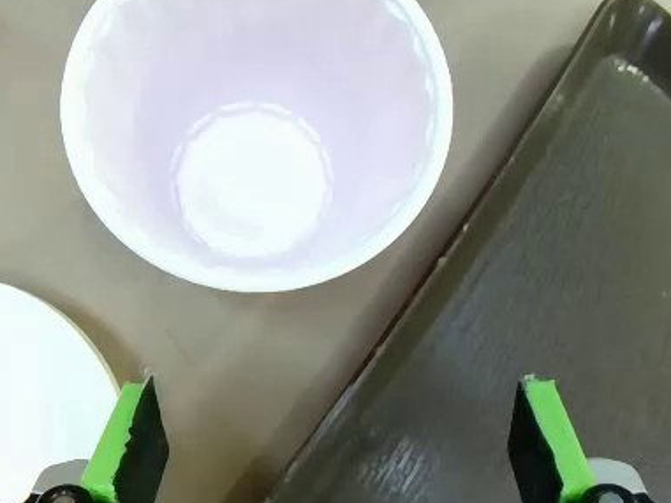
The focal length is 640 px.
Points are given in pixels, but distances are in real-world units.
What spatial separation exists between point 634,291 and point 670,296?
0.021 metres

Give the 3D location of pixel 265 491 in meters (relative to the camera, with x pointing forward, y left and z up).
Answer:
(0.242, 0.028, -0.096)

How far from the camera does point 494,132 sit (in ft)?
0.888

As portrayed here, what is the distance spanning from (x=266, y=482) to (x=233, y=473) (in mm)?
14

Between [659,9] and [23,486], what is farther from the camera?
[659,9]

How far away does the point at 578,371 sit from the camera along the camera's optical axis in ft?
0.856

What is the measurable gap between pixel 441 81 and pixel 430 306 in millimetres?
116

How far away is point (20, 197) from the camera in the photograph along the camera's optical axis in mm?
241

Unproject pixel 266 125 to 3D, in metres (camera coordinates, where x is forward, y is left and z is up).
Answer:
(0.246, 0.027, 0.049)

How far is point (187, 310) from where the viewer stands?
0.806ft

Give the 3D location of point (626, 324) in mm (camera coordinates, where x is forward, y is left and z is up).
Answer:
(266, -130, -34)

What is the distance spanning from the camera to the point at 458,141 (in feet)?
0.879

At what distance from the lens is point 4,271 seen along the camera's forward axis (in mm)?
237

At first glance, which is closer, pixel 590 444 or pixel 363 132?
pixel 363 132

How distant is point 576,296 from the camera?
0.869 ft

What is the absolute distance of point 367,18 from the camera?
0.170 meters

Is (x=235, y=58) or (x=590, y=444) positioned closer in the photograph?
(x=235, y=58)

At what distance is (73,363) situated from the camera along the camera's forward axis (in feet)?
0.621

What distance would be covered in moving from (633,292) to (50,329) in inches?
9.41

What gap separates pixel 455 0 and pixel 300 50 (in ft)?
0.362

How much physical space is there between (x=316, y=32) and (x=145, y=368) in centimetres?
14.3
